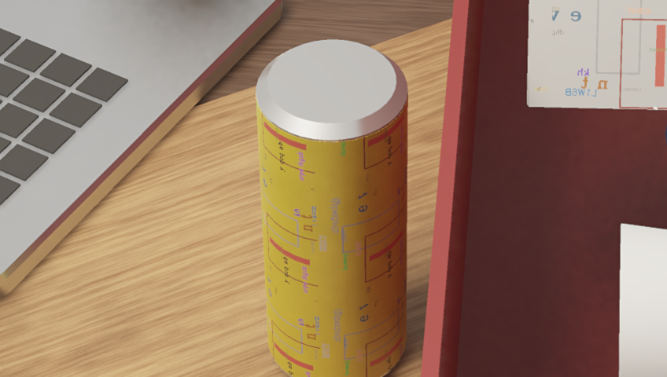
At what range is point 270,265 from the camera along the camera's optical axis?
0.895 metres

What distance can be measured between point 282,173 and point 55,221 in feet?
0.515

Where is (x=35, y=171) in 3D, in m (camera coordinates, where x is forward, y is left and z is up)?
(1.000, 0.122, 0.007)

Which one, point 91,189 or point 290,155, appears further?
point 91,189

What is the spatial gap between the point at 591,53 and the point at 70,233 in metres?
0.259

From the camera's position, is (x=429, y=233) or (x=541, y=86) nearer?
(x=541, y=86)

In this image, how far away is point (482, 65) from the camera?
1.059 m

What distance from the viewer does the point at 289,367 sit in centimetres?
92.2

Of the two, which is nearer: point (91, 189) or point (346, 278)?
point (346, 278)

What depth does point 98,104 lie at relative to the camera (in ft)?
3.376

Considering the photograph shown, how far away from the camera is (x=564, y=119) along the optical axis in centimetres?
103.2

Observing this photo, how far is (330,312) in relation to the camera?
0.892 metres

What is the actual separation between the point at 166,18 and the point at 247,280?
0.156 meters

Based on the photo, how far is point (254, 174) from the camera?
101.5 cm

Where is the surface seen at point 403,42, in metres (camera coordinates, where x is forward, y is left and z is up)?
(1.076, -0.031, 0.064)

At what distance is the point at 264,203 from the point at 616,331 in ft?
0.511

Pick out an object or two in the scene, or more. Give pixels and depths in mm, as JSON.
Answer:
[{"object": "can", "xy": [334, 209], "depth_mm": 857}]

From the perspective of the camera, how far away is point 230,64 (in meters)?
1.060
